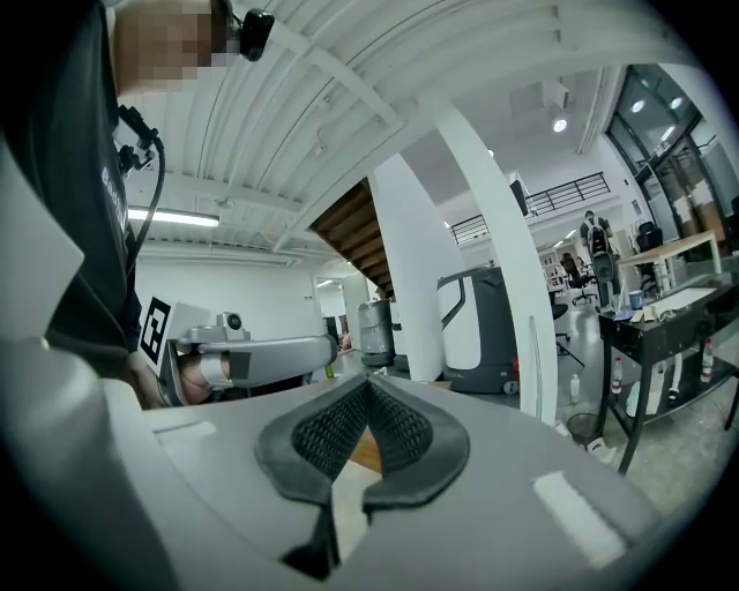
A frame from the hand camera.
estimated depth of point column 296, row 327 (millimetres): 3445
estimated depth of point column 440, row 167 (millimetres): 4813
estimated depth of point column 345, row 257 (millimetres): 3116
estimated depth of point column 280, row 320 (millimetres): 3232
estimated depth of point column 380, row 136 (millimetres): 1290
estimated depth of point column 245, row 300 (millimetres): 2854
